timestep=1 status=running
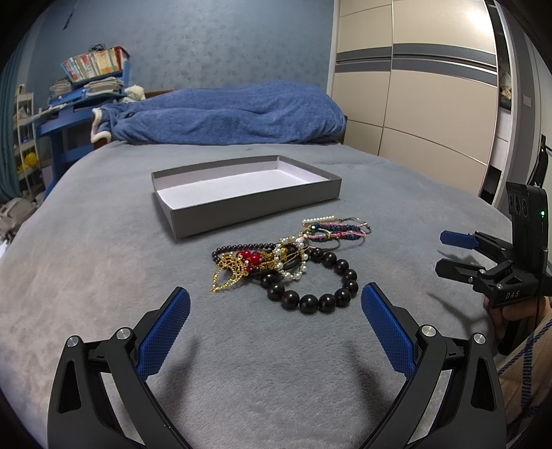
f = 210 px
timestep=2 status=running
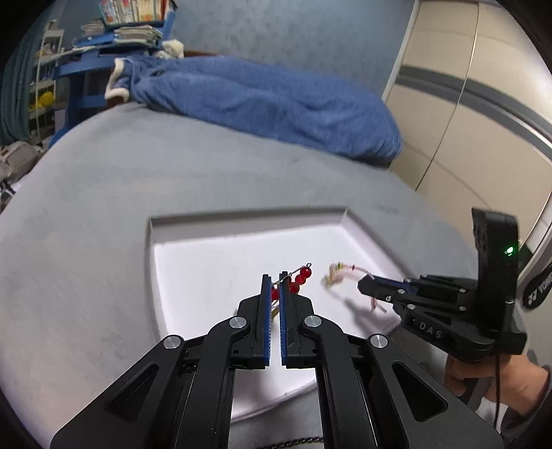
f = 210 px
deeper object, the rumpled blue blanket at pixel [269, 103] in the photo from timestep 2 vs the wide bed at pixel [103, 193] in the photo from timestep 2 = The rumpled blue blanket.
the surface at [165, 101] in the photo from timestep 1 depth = 39 in.
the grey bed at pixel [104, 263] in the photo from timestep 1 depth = 7 in.
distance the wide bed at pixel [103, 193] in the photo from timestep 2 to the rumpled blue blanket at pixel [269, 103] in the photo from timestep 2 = 29 in.
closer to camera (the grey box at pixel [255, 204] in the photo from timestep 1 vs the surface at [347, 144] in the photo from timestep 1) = The grey box at pixel [255, 204] in the photo from timestep 1.
